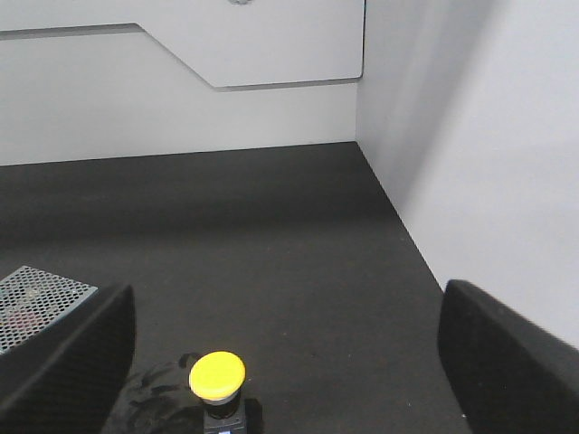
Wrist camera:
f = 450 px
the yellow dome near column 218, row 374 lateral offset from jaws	Left: 5 cm.
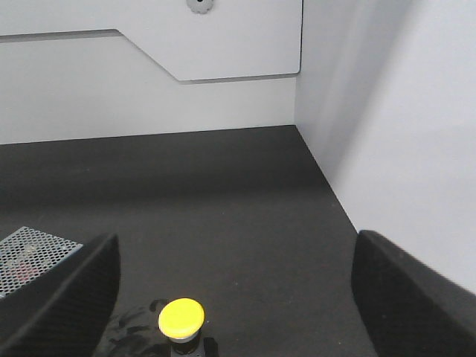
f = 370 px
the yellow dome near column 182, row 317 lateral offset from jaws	Left: 4 cm.
